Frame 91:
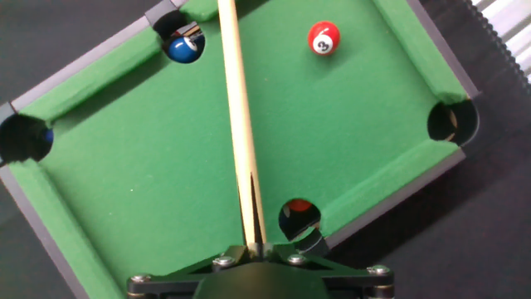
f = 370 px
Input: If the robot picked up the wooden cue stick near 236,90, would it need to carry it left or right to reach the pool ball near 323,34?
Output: Right
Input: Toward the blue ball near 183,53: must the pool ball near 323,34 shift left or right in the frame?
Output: Left
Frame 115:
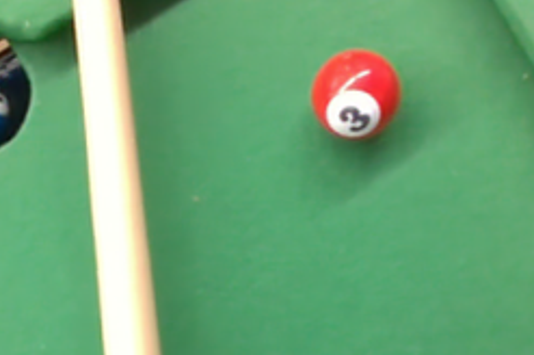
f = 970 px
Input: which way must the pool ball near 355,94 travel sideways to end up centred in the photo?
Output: Left
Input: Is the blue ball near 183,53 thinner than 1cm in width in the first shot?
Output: Nope
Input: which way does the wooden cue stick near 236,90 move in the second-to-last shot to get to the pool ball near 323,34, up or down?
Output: Up
